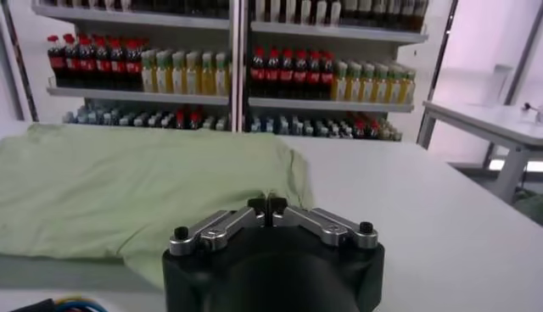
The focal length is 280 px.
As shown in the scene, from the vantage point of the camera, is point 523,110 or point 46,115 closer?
point 523,110

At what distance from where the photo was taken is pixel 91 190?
0.403 m

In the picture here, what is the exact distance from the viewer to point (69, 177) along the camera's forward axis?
0.433 metres

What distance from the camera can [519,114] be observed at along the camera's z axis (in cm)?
120.1

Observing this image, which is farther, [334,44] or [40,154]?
[334,44]

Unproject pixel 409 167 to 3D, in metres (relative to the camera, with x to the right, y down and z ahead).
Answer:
(0.270, 0.016, 0.562)

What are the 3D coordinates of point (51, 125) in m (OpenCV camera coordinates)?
(-0.507, -0.076, 0.633)

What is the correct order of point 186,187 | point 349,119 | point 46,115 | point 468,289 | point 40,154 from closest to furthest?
1. point 468,289
2. point 186,187
3. point 40,154
4. point 349,119
5. point 46,115

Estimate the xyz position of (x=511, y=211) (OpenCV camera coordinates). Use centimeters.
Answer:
(36.4, 8.0, 43.0)

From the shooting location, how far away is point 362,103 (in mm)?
1472

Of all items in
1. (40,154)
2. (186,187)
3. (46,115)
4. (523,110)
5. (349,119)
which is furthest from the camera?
(46,115)

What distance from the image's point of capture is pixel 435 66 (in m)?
1.356

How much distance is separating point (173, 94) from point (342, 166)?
1.130 m

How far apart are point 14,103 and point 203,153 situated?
2.331 metres

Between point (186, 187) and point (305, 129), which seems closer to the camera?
point (186, 187)

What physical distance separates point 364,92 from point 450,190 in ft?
3.566

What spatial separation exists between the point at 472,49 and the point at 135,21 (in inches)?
86.66

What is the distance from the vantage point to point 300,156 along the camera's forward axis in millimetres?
537

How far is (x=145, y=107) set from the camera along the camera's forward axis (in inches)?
65.57

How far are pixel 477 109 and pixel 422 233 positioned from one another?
3.766 ft

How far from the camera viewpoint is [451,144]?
90.45 inches

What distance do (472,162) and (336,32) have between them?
181.2 centimetres

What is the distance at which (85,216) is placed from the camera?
0.346 metres
